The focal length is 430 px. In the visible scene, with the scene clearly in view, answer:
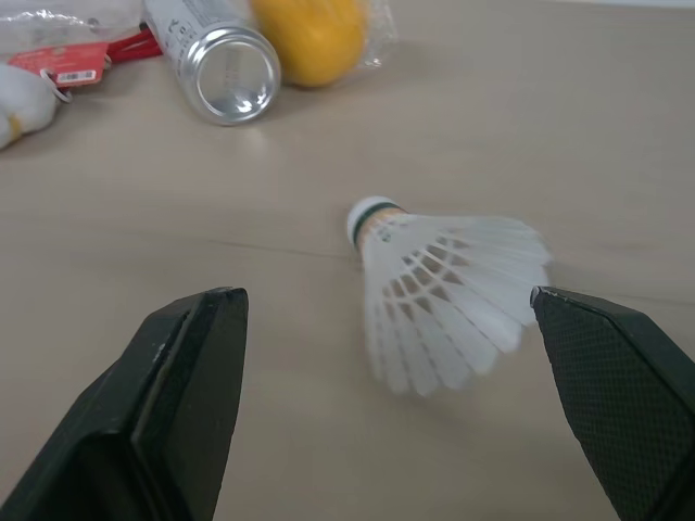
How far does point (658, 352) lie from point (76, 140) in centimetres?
28.0

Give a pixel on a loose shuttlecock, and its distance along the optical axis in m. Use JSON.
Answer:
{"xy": [451, 297], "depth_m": 0.153}

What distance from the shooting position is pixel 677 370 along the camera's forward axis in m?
0.062

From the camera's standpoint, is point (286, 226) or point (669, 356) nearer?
point (669, 356)

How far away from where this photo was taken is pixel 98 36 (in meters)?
0.313

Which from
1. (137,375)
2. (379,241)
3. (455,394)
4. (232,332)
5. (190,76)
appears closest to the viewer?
(137,375)

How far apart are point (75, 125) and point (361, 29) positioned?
0.588 feet

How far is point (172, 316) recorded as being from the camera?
72 millimetres

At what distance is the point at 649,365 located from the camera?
0.207 feet

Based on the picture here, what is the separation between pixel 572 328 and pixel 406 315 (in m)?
0.071

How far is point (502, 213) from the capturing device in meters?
0.188

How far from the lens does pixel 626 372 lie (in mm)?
67

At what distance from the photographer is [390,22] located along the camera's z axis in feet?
0.871

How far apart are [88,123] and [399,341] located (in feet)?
0.760

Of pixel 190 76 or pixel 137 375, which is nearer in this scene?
pixel 137 375

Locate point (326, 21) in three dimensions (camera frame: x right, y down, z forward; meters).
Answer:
(-0.013, -0.135, 0.238)

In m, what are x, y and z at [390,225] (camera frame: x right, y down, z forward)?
(0.016, -0.014, 0.166)

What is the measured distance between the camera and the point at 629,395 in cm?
6.7
